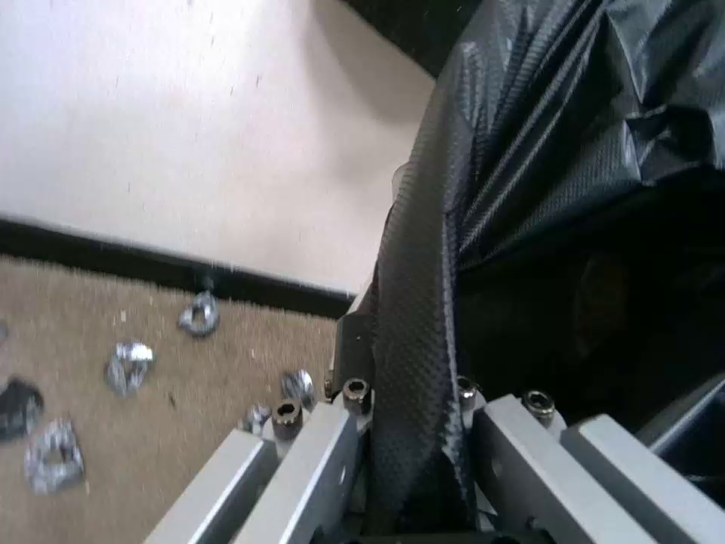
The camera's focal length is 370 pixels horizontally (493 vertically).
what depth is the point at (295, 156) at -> 0.483 metres
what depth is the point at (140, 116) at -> 0.422 metres
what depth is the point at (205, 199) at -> 0.501 metres
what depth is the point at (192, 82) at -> 0.409 metres
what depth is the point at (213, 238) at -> 0.542 metres
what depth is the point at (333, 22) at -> 0.396 metres
